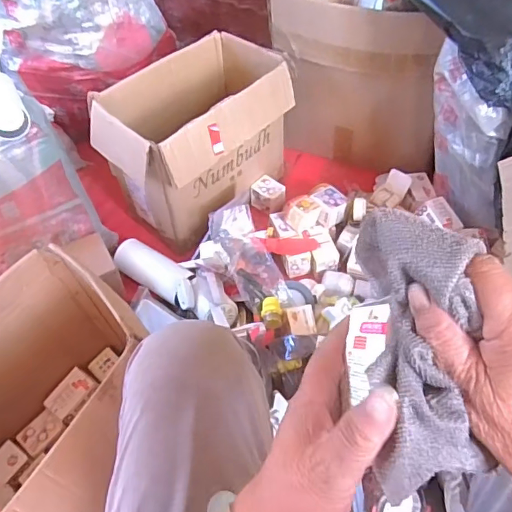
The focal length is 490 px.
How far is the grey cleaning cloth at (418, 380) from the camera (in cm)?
25.6
